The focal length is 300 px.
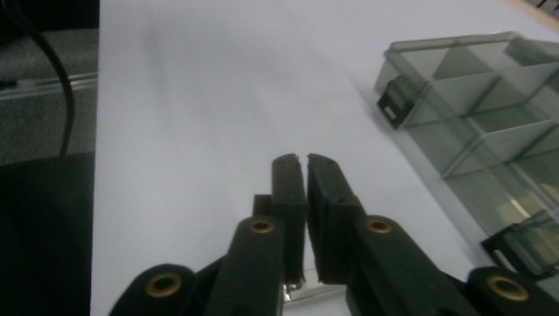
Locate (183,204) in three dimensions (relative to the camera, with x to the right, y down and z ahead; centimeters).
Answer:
(-5.5, 2.7, 16.7)

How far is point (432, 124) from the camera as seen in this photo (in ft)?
0.641

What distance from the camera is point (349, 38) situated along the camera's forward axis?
11.85 inches

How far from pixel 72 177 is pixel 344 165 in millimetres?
261

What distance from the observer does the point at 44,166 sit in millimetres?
288

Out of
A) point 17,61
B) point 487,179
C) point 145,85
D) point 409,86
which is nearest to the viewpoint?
point 487,179

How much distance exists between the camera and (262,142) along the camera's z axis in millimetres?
202

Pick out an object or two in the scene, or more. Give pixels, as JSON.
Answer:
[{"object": "clipper", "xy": [312, 288]}]

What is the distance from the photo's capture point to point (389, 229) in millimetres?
65

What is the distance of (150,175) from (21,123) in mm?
1162

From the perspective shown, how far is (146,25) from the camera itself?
27.5 cm

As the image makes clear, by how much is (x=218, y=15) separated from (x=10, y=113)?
1.136 meters

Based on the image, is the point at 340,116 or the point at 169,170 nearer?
the point at 169,170

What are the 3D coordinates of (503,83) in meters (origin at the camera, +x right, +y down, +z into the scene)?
(0.159, -0.053, 0.211)

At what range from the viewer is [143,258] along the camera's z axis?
147 millimetres

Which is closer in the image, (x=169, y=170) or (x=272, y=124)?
(x=169, y=170)

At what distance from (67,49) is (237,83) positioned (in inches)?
53.97

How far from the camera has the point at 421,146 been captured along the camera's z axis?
21.1 centimetres
